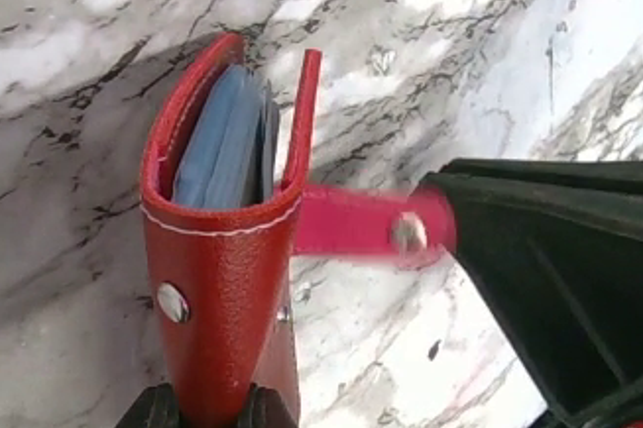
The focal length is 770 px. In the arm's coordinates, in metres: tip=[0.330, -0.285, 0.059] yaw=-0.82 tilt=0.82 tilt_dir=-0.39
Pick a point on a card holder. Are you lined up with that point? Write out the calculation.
Card holder: at (217, 260)
Going straight down, the gripper lands at: (88, 320)
Gap right in the image ~ -0.013 m (measured in the arm's xy plane; from this camera angle, the point appears right of the landing spot)
Gap up in the image ~ 0.043 m
Image right, in the arm's axes = (cos(yaw), sin(yaw)) = (cos(-0.82), sin(-0.82)) = (0.682, -0.731)
Image up, in the arm's axes = (-sin(yaw), cos(yaw)) = (0.731, 0.682)
Move = gap right * image right + gap up * image up = -0.013 * (0.682, -0.731) + 0.043 * (0.731, 0.682) = (0.023, 0.039) m
Target = tip + move = (0.330, -0.285) + (0.023, 0.039) = (0.353, -0.246) m
Length of the move = sqrt(0.023**2 + 0.039**2) = 0.045 m
Lined up (within 0.02 m)? 0.045 >= 0.02, so no
